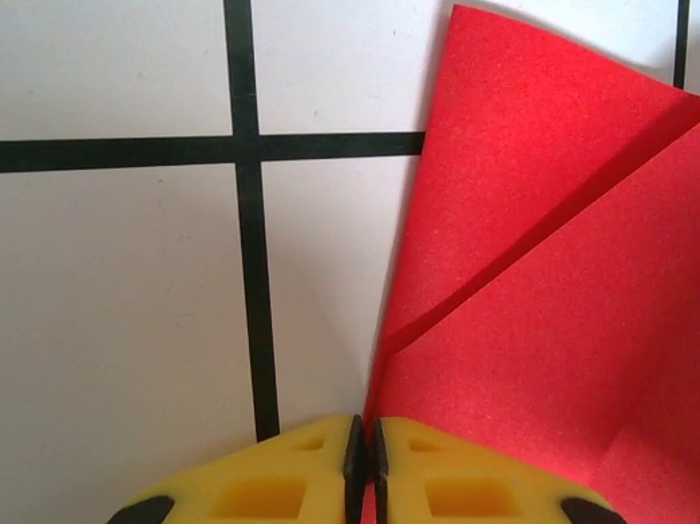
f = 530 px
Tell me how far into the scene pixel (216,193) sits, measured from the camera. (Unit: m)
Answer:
0.077 meters.
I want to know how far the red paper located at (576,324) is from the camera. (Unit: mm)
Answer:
103 millimeters.
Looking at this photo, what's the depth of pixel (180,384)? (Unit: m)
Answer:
0.080 meters.
